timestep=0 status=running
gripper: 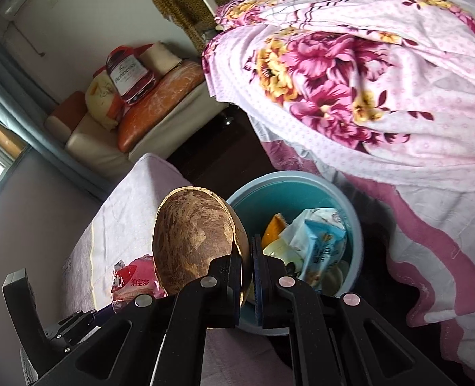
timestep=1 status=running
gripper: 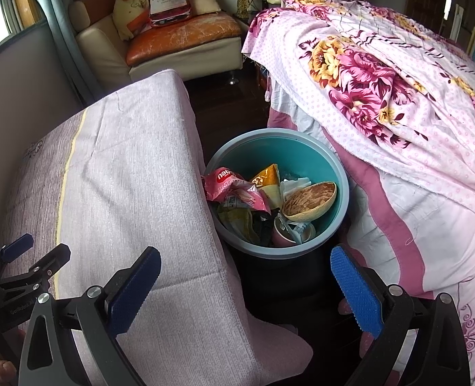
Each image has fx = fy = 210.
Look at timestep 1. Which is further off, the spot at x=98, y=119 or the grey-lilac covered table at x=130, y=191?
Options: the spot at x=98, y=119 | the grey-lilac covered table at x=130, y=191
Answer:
the spot at x=98, y=119
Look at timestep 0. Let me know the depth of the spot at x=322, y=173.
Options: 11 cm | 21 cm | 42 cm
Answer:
42 cm
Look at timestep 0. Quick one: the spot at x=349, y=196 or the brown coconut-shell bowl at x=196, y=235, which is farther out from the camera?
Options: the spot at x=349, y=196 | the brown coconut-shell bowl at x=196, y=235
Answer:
the spot at x=349, y=196
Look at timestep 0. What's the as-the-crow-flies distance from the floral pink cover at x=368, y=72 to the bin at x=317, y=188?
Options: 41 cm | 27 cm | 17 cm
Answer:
17 cm
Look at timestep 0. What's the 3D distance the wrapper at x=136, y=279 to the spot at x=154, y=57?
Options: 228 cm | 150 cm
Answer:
150 cm
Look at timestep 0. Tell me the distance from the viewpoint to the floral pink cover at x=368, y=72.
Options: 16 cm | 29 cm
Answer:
16 cm
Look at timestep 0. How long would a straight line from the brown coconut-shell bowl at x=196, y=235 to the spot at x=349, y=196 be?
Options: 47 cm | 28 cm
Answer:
28 cm
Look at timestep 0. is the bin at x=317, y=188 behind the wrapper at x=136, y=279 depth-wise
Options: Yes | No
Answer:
Yes
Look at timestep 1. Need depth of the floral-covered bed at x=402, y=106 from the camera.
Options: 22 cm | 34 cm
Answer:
22 cm
